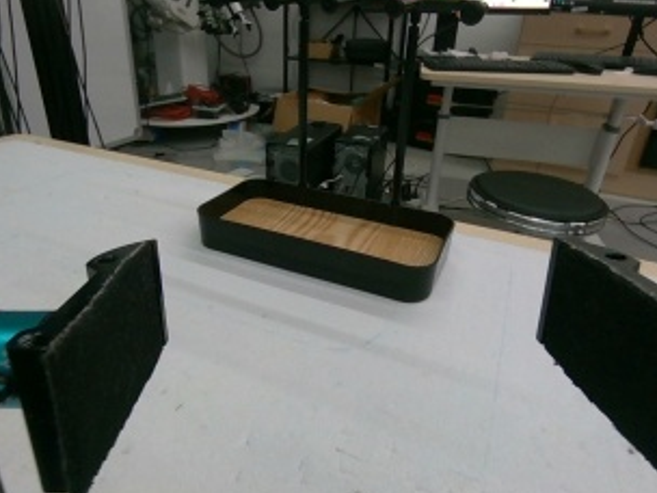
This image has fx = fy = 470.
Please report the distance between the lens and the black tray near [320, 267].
Around 34.2 cm.

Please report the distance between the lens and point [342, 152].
Around 174.6 cm.

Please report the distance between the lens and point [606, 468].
Around 21.9 cm.

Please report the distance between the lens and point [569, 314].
Around 9.6 cm.

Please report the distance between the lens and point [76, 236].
Around 38.7 cm.

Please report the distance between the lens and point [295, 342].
Around 28.4 cm.

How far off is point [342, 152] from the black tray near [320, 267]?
Around 145.0 cm.

